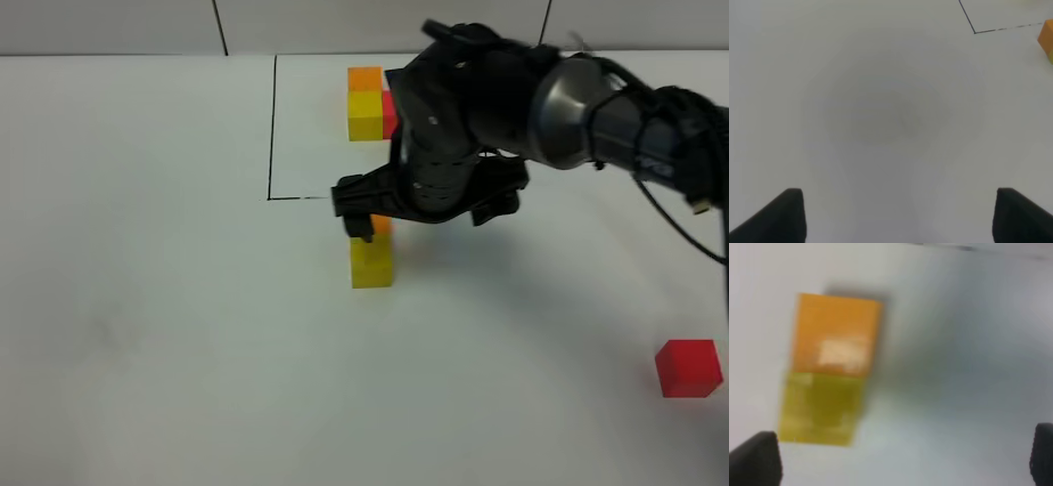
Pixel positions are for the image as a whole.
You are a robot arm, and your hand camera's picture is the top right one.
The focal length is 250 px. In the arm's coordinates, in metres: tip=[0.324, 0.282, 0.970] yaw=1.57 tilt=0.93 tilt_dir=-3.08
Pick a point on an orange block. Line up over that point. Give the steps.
Orange block: at (1047, 38)
Going straight down, the gripper lands at: (906, 242)
Offset right in the image ≈ 0.232 m
Offset up in the image ≈ 0.285 m
Image right, in the arm's axes = (cos(yaw), sin(yaw)) = (cos(1.57), sin(1.57)) = (0.001, 1.000)
Image up, in the arm's axes = (-sin(yaw), cos(yaw)) = (-1.000, 0.001)
Move = offset right × image right + offset up × image up = 0.232 × (0.001, 1.000) + 0.285 × (-1.000, 0.001) = (-0.285, 0.232) m
Target = tip + move = (0.324, 0.282) + (-0.285, 0.232) = (0.039, 0.514) m
Length of the move = √((-0.285)² + 0.232²) = 0.367 m
Lined up before moving (within 0.02 m)? 0.367 ≥ 0.02, so no
